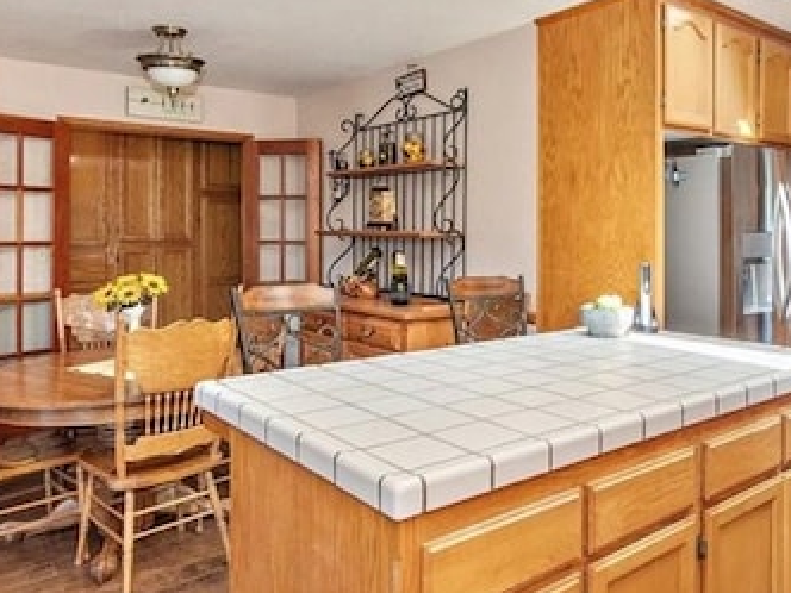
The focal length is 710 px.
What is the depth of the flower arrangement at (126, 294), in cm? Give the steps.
Endpoints: (91, 297), (168, 282)
Actual span ≈ 34.5 cm
Span in the image = √((168 - 91)² + (297 - 282)²) = 78 px
Distance = focal length × actual span / span in the image = 710 × 34.5 / 78 = 314.0 cm
